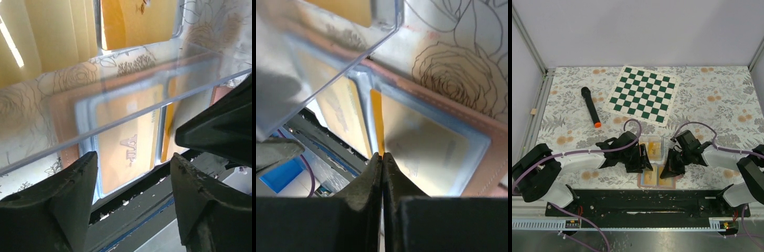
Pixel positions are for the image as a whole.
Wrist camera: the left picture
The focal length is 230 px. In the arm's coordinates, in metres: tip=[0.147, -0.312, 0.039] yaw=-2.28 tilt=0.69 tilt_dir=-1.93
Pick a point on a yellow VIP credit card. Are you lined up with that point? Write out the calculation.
Yellow VIP credit card: pixel (127, 142)
Going straight down, the gripper lands at: (111, 137)
Error right in the image ~ 0.014 m
Error up in the image ~ -0.010 m
Image right, in the arm's axes = (cos(yaw), sin(yaw)) = (cos(-2.28), sin(-2.28)) = (-0.651, -0.759)
Image up, in the arm's axes = (-sin(yaw), cos(yaw)) = (0.759, -0.651)
Move = error right * image right + error up * image up = 0.014 * (-0.651, -0.759) + (-0.010) * (0.759, -0.651) = (-0.017, -0.004) m
Goal = tip + move = (0.147, -0.312) + (-0.017, -0.004) = (0.130, -0.316) m
Length of the move = sqrt((-0.017)**2 + (-0.004)**2) = 0.017 m
Lined up (within 0.02 m)? 0.017 < 0.02, so yes
